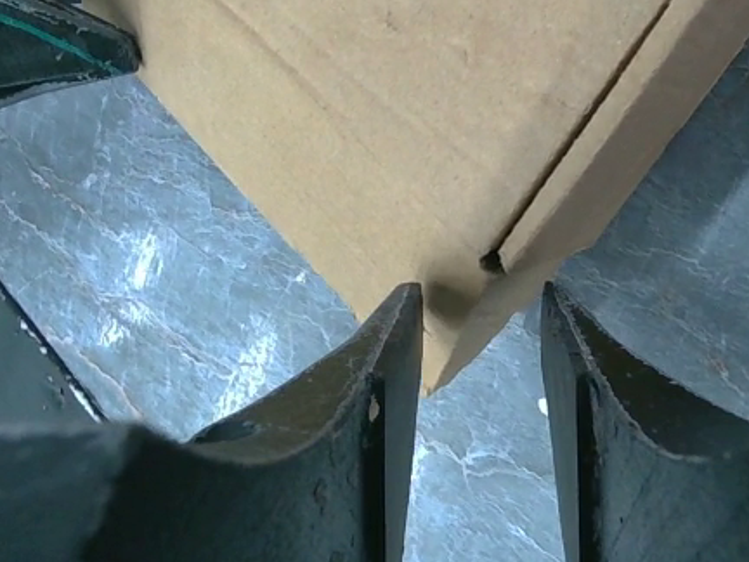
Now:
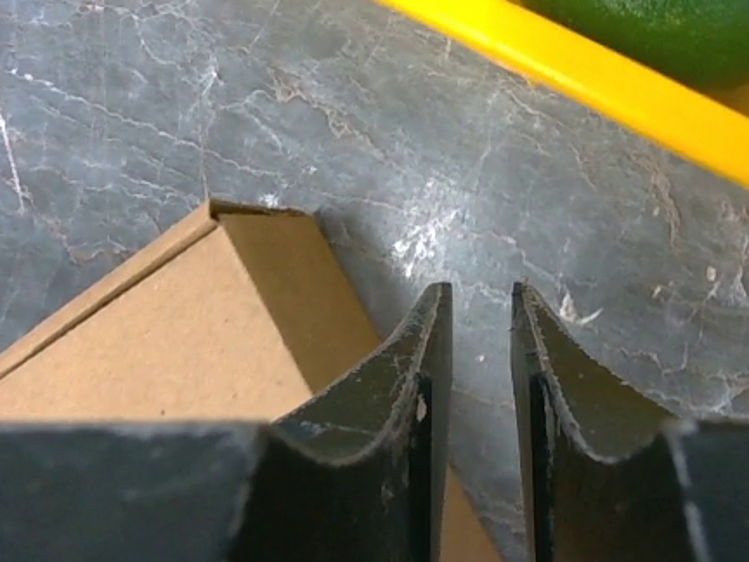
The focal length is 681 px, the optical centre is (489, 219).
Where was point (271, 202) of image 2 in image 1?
out of view
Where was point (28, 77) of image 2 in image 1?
out of view
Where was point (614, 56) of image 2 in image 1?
out of view
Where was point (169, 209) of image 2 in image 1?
out of view
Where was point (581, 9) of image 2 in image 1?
out of view
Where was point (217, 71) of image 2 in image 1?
out of view
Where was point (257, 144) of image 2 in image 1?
out of view
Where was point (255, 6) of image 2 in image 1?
out of view
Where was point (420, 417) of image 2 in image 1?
on the gripper
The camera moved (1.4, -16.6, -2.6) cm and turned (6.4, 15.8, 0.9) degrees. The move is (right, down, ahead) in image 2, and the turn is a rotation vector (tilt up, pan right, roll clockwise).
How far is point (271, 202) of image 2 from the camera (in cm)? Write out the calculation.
In image 1: out of view, so can't triangulate
Depth by eye: about 22.3 cm
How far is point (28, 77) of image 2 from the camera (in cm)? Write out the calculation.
In image 1: out of view, so can't triangulate
Depth by eye: about 24.8 cm
